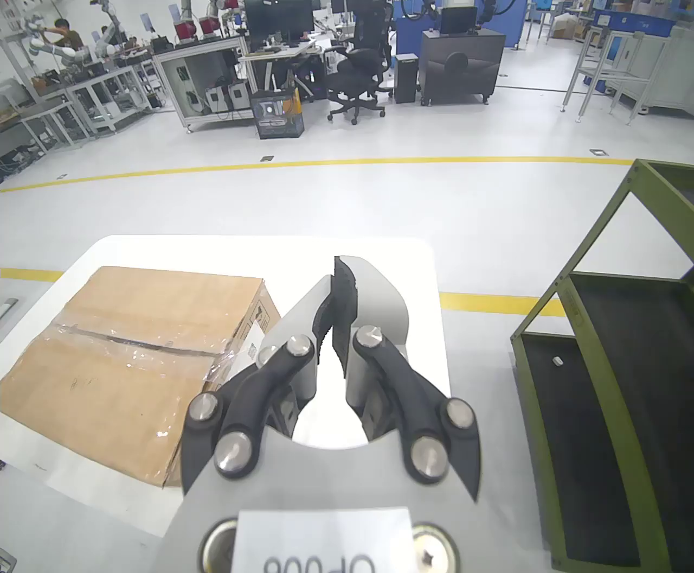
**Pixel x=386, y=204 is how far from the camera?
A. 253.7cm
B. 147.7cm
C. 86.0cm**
B

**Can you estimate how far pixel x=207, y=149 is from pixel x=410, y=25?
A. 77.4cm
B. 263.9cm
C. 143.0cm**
B

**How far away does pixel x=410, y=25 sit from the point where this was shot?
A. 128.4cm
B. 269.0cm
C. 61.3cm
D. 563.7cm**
B

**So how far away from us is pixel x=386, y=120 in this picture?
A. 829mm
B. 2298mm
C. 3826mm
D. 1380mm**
B

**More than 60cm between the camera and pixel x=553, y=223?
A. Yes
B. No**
A

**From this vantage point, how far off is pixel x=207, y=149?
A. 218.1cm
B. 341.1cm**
A

